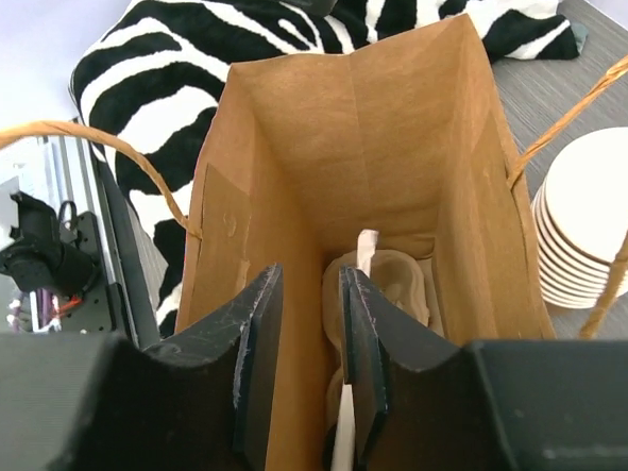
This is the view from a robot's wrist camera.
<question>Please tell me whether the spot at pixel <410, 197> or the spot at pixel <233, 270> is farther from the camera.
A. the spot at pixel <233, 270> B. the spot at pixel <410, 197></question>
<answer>B</answer>
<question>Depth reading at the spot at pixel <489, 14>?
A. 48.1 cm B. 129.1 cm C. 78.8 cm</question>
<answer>A</answer>
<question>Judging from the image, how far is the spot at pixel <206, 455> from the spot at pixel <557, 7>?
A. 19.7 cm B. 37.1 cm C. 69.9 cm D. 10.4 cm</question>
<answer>C</answer>
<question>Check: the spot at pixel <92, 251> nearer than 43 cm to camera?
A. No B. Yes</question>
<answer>A</answer>
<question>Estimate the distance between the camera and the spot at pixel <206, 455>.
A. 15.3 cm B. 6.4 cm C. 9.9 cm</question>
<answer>B</answer>
